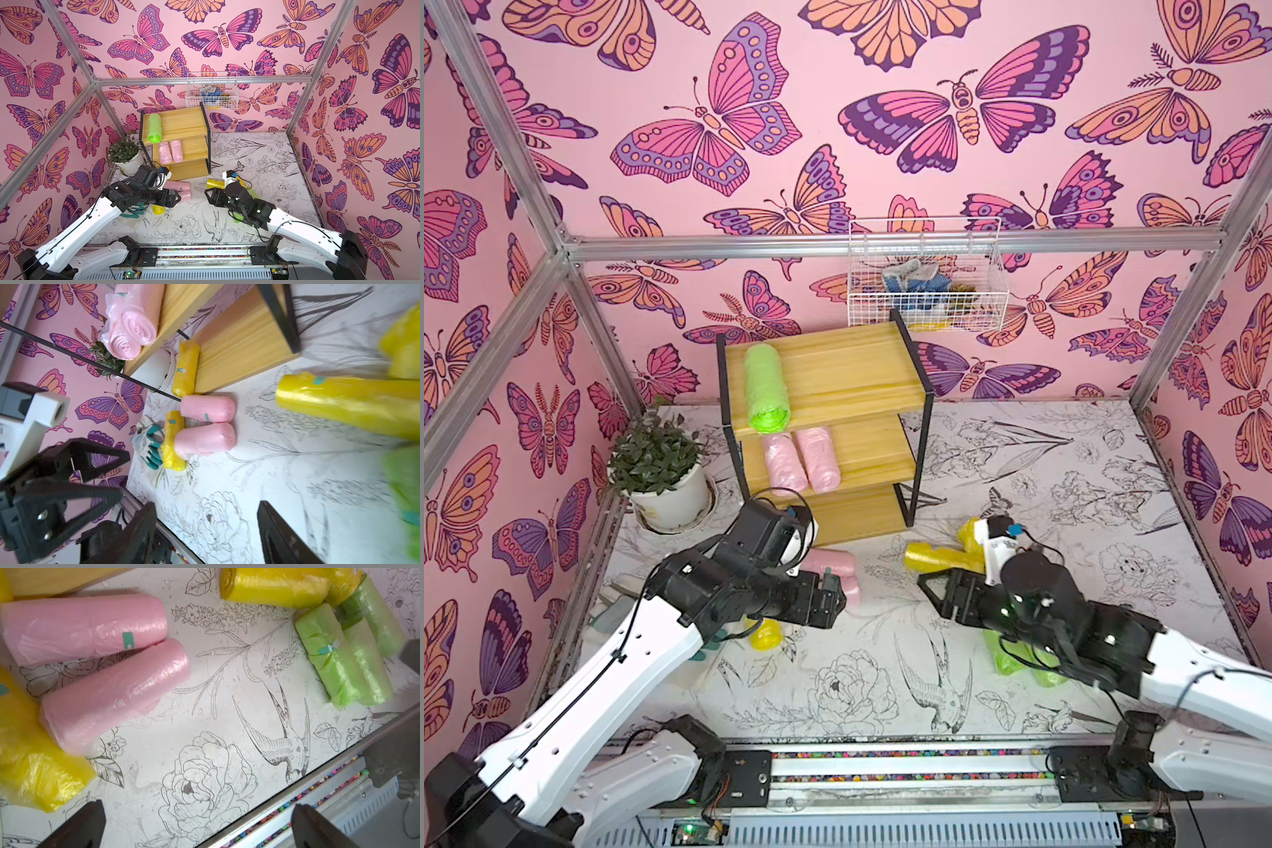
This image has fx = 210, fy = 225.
Give the horizontal offset in the image from the fingertips to the yellow roll seen at (10, 734).
A) right: 15.6 centimetres B) left: 15.6 centimetres
-> B
Give the horizontal offset in the image from the fingertips to the rail seen at (265, 830).
A) right: 9.8 centimetres B) left: 9.8 centimetres
-> A
Can you tell how far the rail seen at (265, 830) is from the camera?
A) 14.6 centimetres B) 136.7 centimetres C) 30.8 centimetres D) 64.9 centimetres
-> C
State the up/down offset of the rail seen at (265, 830) from the gripper's pointing line in the gripper's own frame.
A) up: 21.6 centimetres B) down: 21.6 centimetres
-> B
